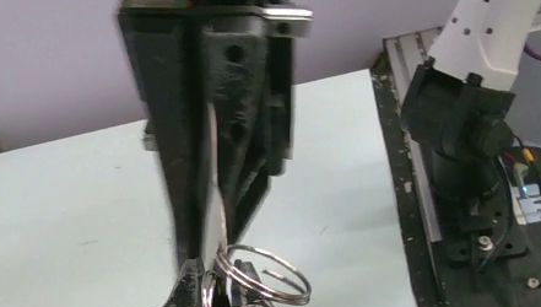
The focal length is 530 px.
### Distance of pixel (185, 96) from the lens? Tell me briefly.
It's roughly 21.6 centimeters from the lens.

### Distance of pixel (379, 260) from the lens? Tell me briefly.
It's roughly 54.3 centimeters from the lens.

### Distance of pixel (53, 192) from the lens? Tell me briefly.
It's roughly 77.3 centimeters from the lens.

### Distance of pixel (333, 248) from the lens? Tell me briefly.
It's roughly 56.8 centimeters from the lens.

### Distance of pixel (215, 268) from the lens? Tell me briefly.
It's roughly 13.3 centimeters from the lens.

